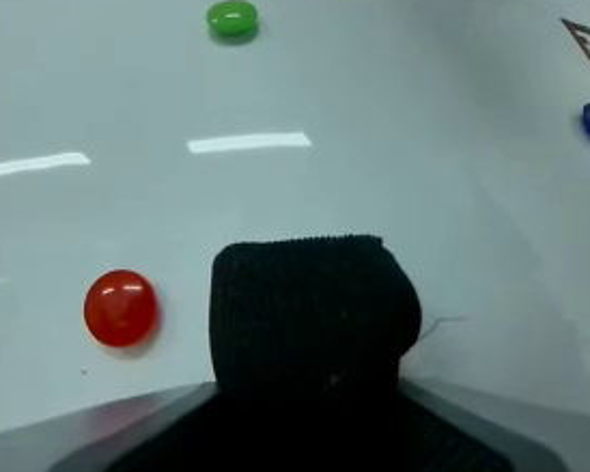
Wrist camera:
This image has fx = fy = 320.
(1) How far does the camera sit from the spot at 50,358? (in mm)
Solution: About 118mm.
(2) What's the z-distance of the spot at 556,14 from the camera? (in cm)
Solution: About 21.7cm.
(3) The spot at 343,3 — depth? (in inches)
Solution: About 7.2in.
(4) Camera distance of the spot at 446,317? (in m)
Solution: About 0.137m.
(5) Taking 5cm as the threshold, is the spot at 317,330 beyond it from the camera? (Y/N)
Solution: Y.
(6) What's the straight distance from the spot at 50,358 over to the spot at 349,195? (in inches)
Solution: About 6.0in.
